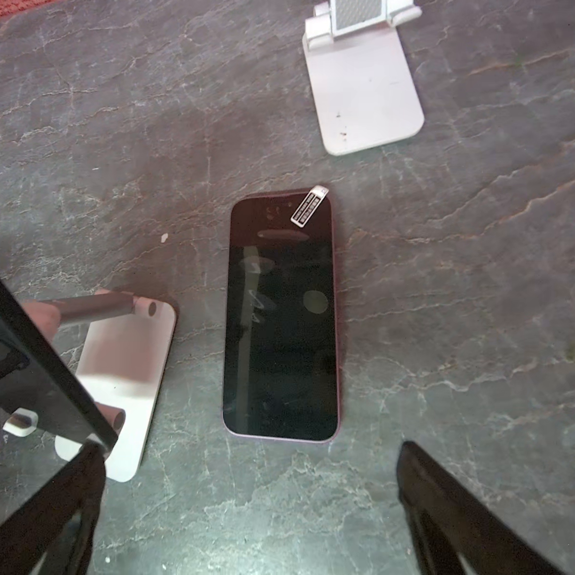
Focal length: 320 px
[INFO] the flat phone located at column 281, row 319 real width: 71 millimeters.
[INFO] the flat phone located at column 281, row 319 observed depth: 206 millimeters.
